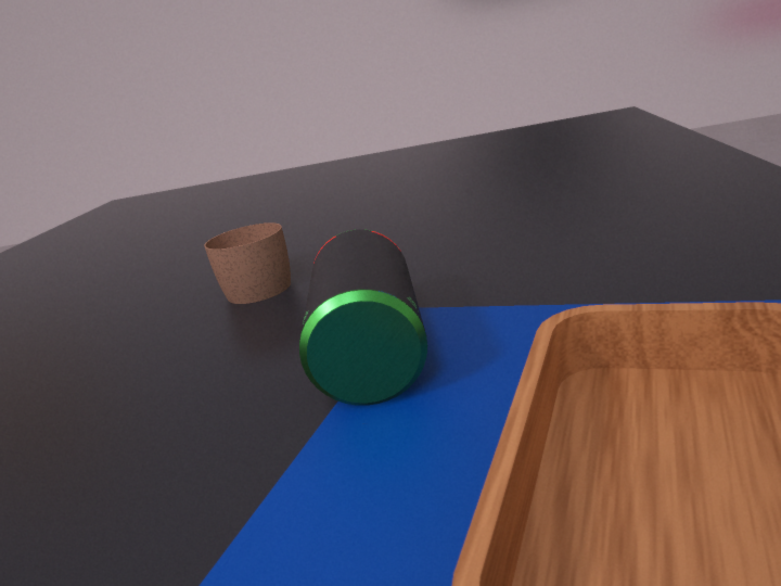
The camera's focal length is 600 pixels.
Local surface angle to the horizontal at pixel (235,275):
86°
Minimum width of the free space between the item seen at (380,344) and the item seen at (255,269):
94 mm
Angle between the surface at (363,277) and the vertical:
77°
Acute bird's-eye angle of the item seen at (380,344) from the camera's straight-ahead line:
1°
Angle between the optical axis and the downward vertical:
68°
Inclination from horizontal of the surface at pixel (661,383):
0°
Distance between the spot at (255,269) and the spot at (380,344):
220 mm
